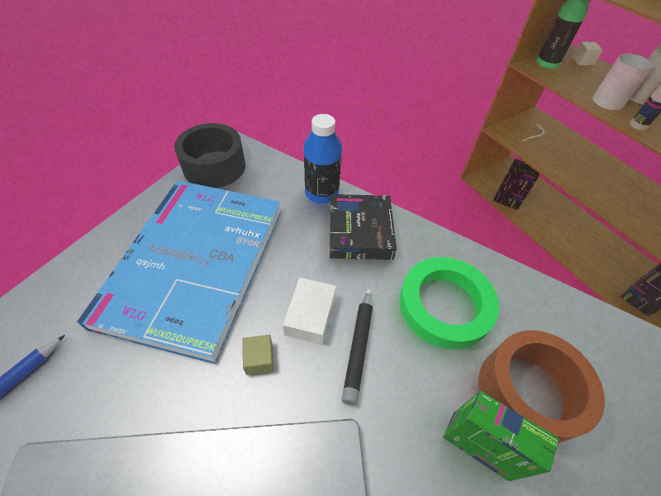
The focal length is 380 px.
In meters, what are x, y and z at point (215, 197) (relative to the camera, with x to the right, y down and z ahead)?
(-0.166, -0.073, 0.541)

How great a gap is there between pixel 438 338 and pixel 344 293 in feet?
0.414

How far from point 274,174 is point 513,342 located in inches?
16.34

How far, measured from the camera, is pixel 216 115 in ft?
5.795

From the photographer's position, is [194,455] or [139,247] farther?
[139,247]

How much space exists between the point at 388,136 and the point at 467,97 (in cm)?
55.5

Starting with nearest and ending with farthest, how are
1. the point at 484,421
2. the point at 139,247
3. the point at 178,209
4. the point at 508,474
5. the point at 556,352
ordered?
1. the point at 484,421
2. the point at 508,474
3. the point at 556,352
4. the point at 139,247
5. the point at 178,209

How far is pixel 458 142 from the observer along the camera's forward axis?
1.706 metres

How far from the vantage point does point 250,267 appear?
472mm

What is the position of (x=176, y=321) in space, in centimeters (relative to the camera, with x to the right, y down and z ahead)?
(-17.4, 8.3, 42.5)

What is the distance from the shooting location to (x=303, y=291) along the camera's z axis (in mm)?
447

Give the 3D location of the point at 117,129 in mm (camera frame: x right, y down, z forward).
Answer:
(-950, -529, 1680)

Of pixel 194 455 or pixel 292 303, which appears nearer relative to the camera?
pixel 194 455

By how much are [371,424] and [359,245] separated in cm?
21.2

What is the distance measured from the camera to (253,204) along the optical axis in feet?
1.756

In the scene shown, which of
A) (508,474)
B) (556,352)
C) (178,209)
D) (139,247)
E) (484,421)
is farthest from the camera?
(178,209)

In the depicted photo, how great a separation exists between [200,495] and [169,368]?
0.134m

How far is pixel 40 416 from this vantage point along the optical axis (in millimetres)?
383

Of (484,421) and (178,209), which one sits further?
(178,209)

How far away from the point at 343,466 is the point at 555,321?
0.312 metres

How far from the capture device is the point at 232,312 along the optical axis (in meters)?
0.445

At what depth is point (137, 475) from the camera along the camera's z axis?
0.345m

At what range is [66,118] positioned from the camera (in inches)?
67.46
